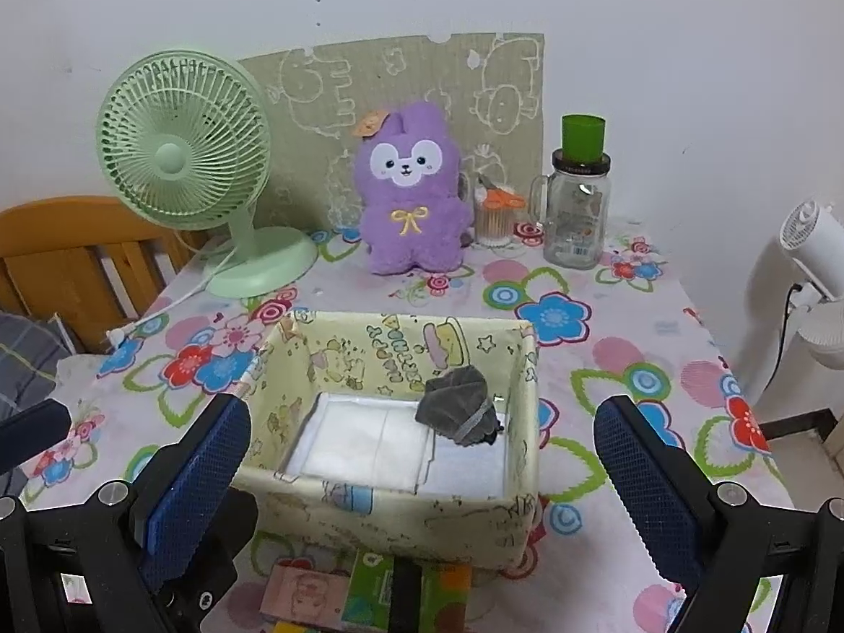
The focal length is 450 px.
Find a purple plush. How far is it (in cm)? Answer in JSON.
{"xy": [414, 219], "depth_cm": 54.0}
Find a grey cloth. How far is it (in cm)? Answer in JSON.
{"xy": [454, 405], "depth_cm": 31.1}
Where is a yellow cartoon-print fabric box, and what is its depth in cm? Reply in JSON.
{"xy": [334, 353], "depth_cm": 35.8}
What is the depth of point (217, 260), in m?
0.60
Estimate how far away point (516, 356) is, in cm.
33.0
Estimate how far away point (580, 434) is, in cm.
33.9
